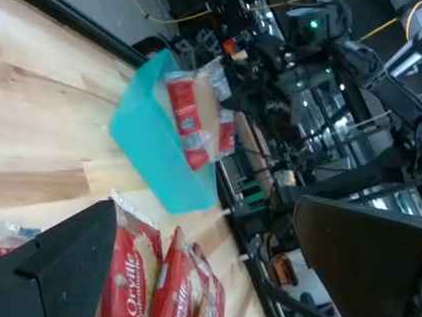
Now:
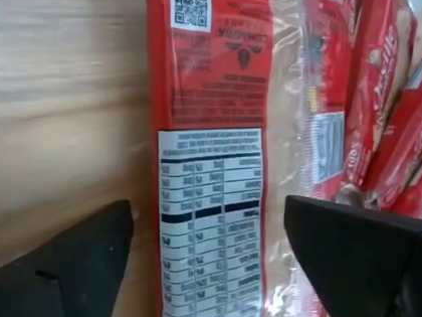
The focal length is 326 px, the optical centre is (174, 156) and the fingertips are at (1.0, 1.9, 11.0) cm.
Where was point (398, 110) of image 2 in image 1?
[155, 306]
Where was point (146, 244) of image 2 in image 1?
out of view
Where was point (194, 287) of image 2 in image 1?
out of view
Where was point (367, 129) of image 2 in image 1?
out of view
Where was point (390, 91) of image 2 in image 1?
[146, 293]
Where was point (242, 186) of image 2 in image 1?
out of view
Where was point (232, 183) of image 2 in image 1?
out of view
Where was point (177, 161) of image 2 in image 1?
out of view
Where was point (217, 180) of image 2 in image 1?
out of view
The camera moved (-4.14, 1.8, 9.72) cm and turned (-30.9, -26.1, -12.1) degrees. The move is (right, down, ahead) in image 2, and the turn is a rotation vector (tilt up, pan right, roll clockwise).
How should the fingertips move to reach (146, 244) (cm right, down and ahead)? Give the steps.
In image 1: out of view, so can't triangulate
Depth by eye ≈ 12.2 cm
Right of the camera = (x - centre x) · depth / focal length = (146 - 174) · 12.2 / 326 = -1.0 cm
Down from the camera = (y - centre y) · depth / focal length = (244 - 156) · 12.2 / 326 = 3.3 cm
From the fingertips = (right, down, depth) - fingertips = (-1.0, 3.3, 12.2) - (1.0, 1.9, 11.0) = (-2.0, 1.4, 1.2) cm
Would closing now pinch that exact spot? maybe
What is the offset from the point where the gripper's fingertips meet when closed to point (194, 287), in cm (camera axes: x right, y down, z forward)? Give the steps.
In image 1: out of view, so can't triangulate
Depth by eye ≈ 10.1 cm
Right of the camera = (x - centre x) · depth / focal length = (194 - 174) · 10.1 / 326 = 0.6 cm
Down from the camera = (y - centre y) · depth / focal length = (287 - 156) · 10.1 / 326 = 4.1 cm
From the fingertips = (right, down, depth) - fingertips = (0.6, 4.1, 10.1) - (1.0, 1.9, 11.0) = (-0.4, 2.2, -0.9) cm
Would closing now pinch that exact spot? maybe
